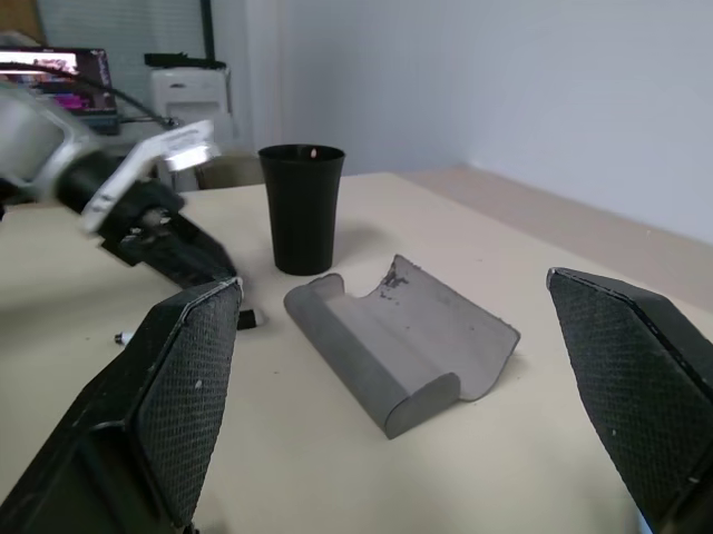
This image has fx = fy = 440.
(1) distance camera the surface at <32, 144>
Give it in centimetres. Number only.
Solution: 29.0
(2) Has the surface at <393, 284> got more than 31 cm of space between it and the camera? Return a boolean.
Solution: true
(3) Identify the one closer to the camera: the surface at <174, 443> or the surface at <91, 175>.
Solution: surface at <174, 443>
